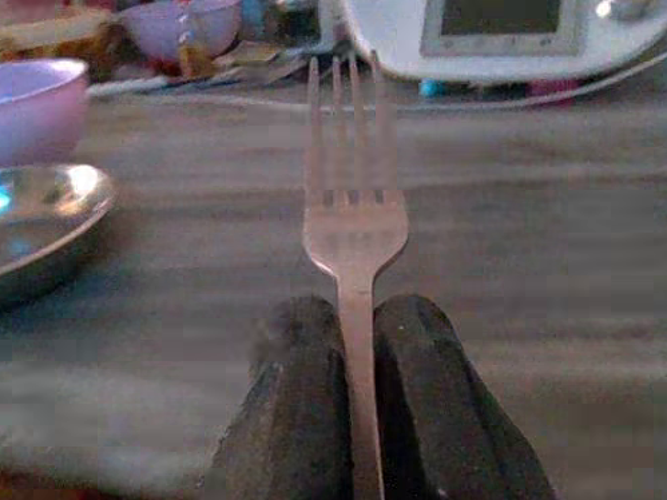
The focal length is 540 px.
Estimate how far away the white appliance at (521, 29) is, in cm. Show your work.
Physical span ≈ 24.5 cm
Edge pixels: (349, 29), (666, 29)
Apparent span = 666 - 349 = 317 px
Distance = focal length × physical span / apparent span = 540 × 24.5 / 317 = 41.7 cm
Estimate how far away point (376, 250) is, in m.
0.115
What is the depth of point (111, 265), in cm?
26.0
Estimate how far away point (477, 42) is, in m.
0.443
